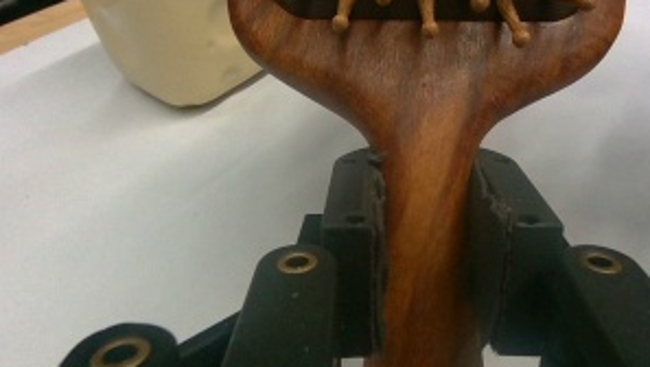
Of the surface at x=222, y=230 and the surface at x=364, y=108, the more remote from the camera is the surface at x=222, y=230.
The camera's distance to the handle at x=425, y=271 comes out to 8.6cm.
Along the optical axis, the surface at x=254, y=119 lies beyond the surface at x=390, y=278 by 18.7cm.
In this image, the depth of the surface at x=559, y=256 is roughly 6.9cm.
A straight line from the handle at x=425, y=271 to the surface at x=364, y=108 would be 3.2cm long.
